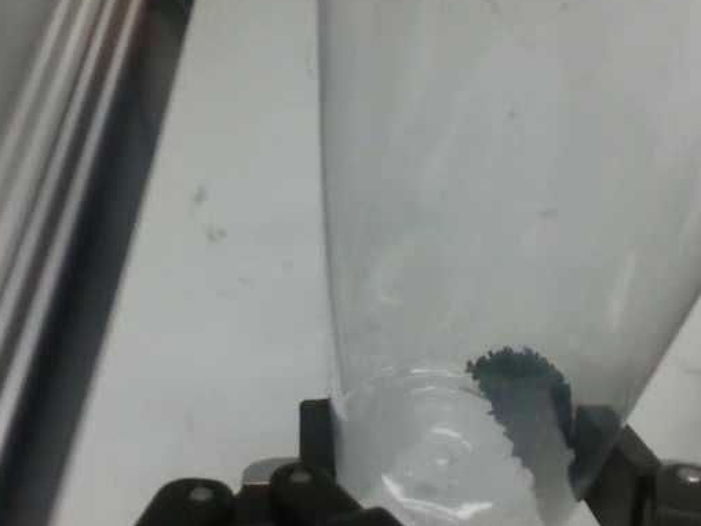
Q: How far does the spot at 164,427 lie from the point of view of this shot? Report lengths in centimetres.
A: approximately 42.0 cm
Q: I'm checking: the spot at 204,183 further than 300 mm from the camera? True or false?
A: true
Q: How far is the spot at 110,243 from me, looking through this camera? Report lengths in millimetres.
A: approximately 711 mm
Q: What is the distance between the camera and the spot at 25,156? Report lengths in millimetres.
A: approximately 679 mm
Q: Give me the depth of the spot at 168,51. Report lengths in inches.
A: approximately 36.4 in
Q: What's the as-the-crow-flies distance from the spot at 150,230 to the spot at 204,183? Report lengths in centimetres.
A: approximately 4.5 cm
